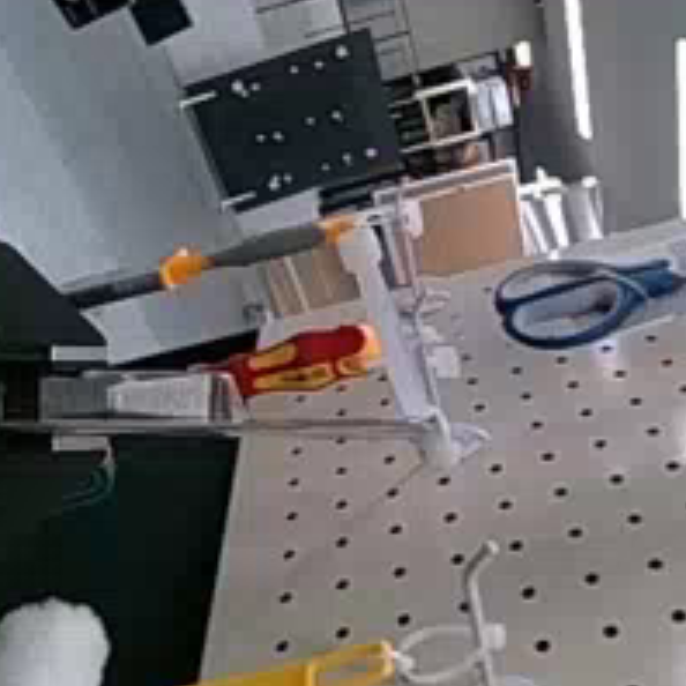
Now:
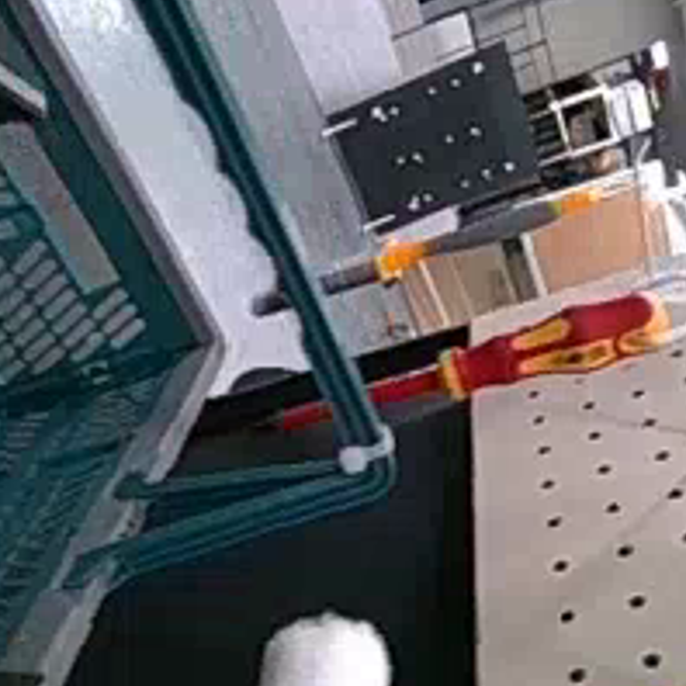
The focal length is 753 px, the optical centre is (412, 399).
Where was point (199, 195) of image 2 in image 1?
[37, 162]
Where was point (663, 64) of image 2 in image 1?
[526, 63]
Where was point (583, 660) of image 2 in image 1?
[290, 633]
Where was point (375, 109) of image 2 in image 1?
[236, 83]
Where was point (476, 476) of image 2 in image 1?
[236, 474]
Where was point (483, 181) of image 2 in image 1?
[343, 166]
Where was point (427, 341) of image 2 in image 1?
[220, 343]
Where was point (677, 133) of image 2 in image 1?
[536, 131]
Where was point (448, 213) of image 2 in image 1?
[309, 194]
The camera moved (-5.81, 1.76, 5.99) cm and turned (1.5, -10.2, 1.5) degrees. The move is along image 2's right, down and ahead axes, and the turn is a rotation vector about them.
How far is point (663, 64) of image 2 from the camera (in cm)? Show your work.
Same point in image 1: (526, 63)
Lens distortion: small
With the camera's turn undone = (526, 63) rotated by (-1.5, 10.2, -1.5) degrees = (657, 68)
Shift in x = 657 - 663 = -6 px, too small to triangulate
Estimated depth ≈ 621.2 cm
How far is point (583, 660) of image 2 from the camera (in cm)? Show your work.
Same point in image 1: (290, 633)
Lens distortion: small
With the camera's turn undone = (290, 633) rotated by (-1.5, 10.2, -1.5) degrees = (431, 653)
Shift in x = 431 - 583 = -152 px
Pixels from centre = 431 - 412 = 19 px
Depth = (focal length × move right - pixels from centre × move ahead) / shift = (753 × (-5.81) - 19 × 5.99) / (-152) = (-4374.93 - 113.81) / (-152) = -4488.74 / (-152) = 29.5 cm
